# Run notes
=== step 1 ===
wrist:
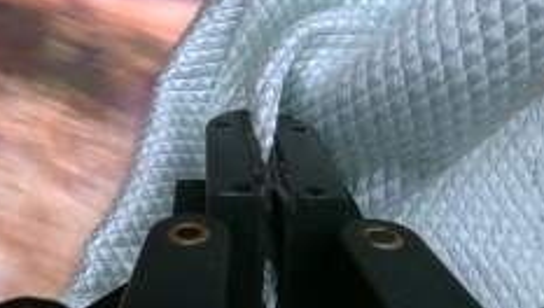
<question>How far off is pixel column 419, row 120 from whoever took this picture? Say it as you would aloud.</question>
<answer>ten centimetres</answer>
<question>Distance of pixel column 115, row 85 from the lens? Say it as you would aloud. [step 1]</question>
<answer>twelve centimetres</answer>
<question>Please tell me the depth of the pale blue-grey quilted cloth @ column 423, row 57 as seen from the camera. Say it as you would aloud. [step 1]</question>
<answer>nine centimetres</answer>
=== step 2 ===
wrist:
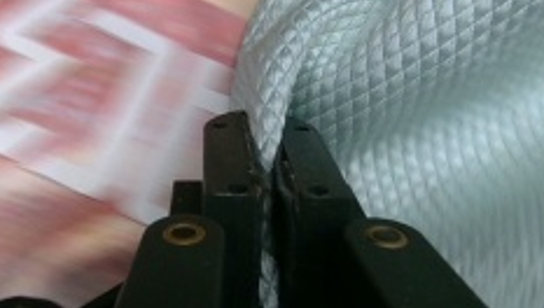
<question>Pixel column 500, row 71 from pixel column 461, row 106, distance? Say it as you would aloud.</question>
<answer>one centimetre</answer>
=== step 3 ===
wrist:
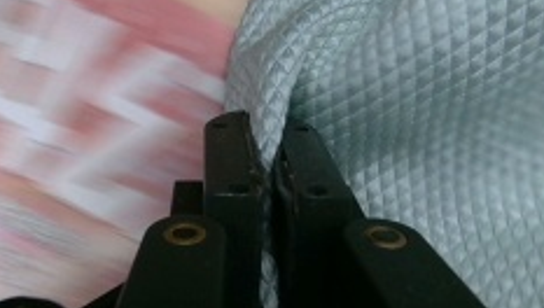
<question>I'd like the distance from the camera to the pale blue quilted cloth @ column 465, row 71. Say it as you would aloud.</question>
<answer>eleven centimetres</answer>
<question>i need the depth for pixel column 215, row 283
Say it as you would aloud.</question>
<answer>six centimetres</answer>
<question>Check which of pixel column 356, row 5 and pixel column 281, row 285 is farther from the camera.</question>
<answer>pixel column 356, row 5</answer>
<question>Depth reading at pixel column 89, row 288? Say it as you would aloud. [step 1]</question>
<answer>nine centimetres</answer>
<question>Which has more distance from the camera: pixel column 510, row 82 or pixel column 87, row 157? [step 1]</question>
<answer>pixel column 87, row 157</answer>
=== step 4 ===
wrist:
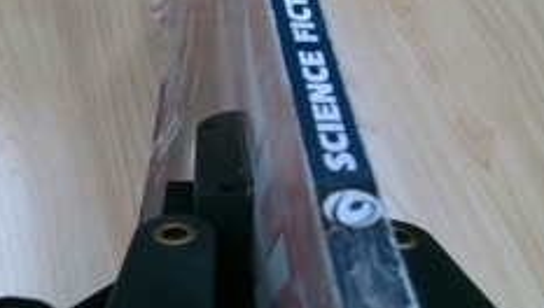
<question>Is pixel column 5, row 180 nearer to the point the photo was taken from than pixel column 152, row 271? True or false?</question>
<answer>false</answer>
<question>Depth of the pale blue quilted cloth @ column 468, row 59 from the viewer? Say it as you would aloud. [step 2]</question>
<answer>eleven centimetres</answer>
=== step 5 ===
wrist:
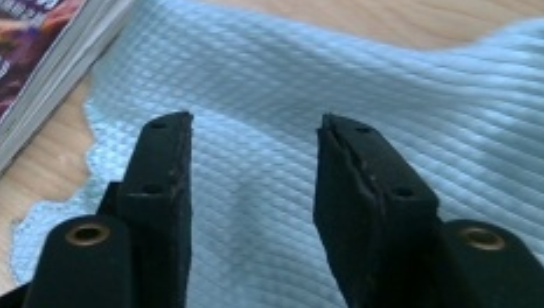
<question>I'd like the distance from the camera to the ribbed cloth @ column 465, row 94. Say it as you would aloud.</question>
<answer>fourteen centimetres</answer>
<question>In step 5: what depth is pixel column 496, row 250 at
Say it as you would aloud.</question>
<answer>seven centimetres</answer>
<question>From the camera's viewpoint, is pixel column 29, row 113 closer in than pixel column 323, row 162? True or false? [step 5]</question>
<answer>false</answer>
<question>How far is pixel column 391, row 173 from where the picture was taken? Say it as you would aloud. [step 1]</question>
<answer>eleven centimetres</answer>
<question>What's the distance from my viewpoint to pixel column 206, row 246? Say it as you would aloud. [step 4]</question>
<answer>seven centimetres</answer>
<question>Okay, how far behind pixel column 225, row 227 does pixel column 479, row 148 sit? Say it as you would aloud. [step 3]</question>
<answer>four centimetres</answer>
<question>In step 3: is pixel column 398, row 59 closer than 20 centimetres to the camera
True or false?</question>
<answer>true</answer>
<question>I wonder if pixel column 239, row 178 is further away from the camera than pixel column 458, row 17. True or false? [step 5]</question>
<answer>false</answer>
